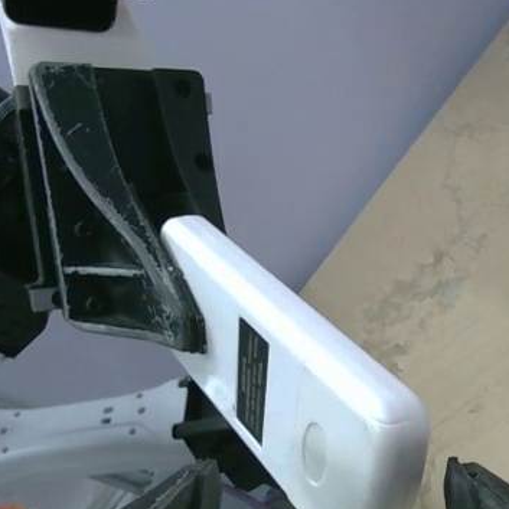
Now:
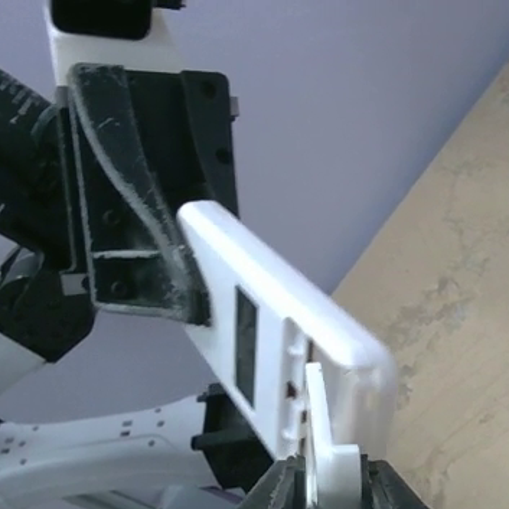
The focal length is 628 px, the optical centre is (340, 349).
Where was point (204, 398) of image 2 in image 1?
[185, 383]
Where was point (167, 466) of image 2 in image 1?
[150, 454]
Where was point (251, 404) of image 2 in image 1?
moved
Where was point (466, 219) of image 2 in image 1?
[465, 188]
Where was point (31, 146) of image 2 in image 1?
out of view
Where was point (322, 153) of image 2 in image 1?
[315, 110]
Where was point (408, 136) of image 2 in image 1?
[408, 91]
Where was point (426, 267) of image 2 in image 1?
[421, 238]
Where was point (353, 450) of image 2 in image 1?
moved
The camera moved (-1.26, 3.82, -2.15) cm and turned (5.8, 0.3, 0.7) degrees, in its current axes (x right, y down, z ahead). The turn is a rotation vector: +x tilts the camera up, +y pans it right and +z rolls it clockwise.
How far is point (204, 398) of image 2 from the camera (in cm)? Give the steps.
Match in image 1: (185, 383)
Lens distortion: small
Without the rotation = (185, 383) rotated by (-5.8, -0.3, -0.7) degrees = (181, 449)
Shift in y = 449 - 398 = 51 px
Pixels from centre = 449 - 349 = 100 px
Depth = (focal length · move down - pixels from centre · move ahead) / shift = (628 · 3.82 - 100 · (-2.15)) / 51 = (2398.96 - (-215)) / 51 = 2613.96 / 51 = 51.3 cm
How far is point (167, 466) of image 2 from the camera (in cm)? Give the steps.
Match in image 1: (150, 454)
Lens distortion: small
Without the rotation = (150, 454) rotated by (-5.8, -0.3, -0.7) degrees = (144, 523)
Shift in y = 523 - 466 = 57 px
Pixels from centre = 523 - 349 = 174 px
Depth = (focal length · move down - pixels from centre · move ahead) / shift = (628 · 3.82 - 174 · (-2.15)) / 57 = (2398.96 - (-374.1)) / 57 = 2773.06 / 57 = 48.7 cm
